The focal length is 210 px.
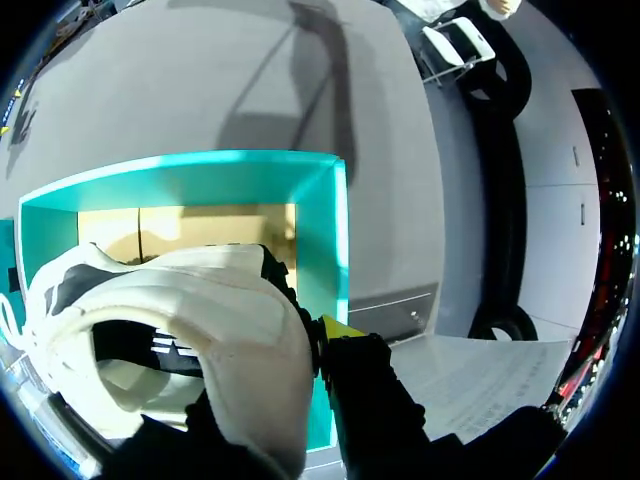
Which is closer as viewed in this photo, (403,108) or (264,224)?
(264,224)

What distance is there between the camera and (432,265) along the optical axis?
0.347 m

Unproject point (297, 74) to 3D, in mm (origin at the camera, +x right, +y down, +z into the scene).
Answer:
(-22, -259, 261)

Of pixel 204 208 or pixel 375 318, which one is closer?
pixel 204 208

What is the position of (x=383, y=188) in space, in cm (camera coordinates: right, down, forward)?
(11.0, -7.7, 30.8)

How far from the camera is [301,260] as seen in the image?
0.804 feet

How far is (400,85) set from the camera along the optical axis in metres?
0.313

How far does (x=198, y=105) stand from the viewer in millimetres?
228

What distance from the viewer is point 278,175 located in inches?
6.11

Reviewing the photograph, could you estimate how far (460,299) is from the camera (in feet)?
4.618

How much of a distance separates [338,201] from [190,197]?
15.9 centimetres

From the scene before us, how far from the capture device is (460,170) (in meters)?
1.338

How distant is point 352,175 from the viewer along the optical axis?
29.3cm

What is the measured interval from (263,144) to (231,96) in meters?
0.097

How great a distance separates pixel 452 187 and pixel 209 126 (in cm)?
163.3

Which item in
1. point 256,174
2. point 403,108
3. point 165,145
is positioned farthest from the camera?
point 403,108

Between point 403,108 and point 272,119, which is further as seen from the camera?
point 403,108

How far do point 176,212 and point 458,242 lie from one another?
172.1cm

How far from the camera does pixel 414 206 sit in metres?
0.327

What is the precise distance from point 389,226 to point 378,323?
0.161 metres

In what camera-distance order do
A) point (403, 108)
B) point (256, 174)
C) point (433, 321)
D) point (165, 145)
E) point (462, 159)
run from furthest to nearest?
1. point (462, 159)
2. point (433, 321)
3. point (403, 108)
4. point (165, 145)
5. point (256, 174)

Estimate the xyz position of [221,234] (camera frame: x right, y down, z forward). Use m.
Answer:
(-0.111, -0.005, 0.245)

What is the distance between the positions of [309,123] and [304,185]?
14.4 centimetres
